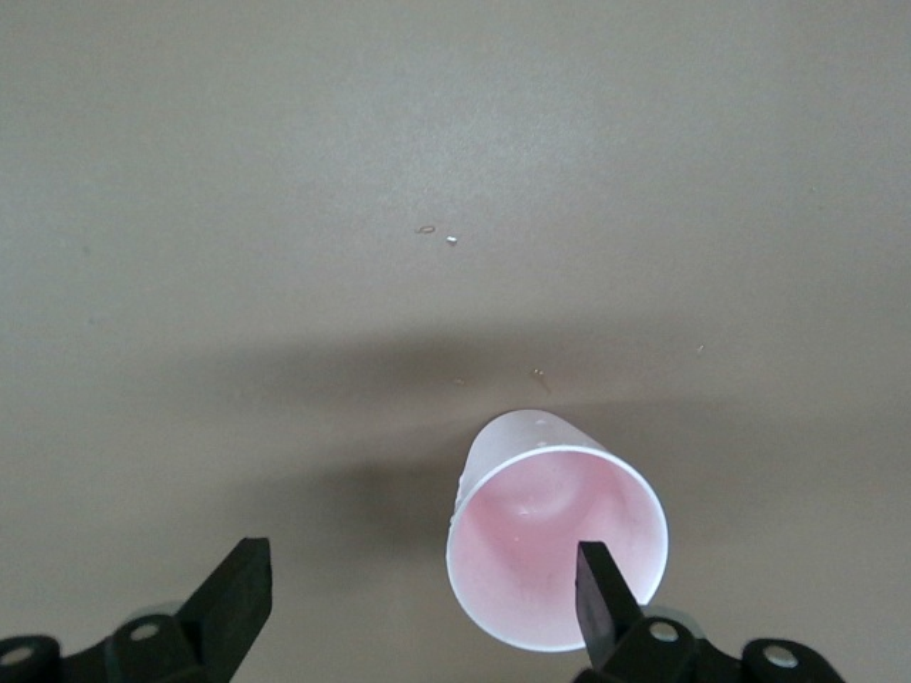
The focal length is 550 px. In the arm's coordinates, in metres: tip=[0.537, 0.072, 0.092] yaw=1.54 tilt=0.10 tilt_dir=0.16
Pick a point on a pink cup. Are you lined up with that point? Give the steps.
Pink cup: at (543, 490)
Where the gripper would land: (434, 439)
Error right in the image ≈ 0.051 m
Error up in the image ≈ -0.026 m
Image right, in the arm's axes = (cos(yaw), sin(yaw)) = (cos(1.54), sin(1.54)) = (0.031, 1.000)
Image up, in the arm's axes = (-sin(yaw), cos(yaw)) = (-1.000, 0.031)
Move = error right × image right + error up × image up = 0.051 × (0.031, 1.000) + (-0.026) × (-1.000, 0.031) = (0.028, 0.050) m
New position = tip + move = (0.537, 0.072) + (0.028, 0.050) = (0.565, 0.122) m
Length of the move = √(0.028² + 0.050²) = 0.057 m
Lined up (within 0.02 m)? 0.057 ≥ 0.02, so no
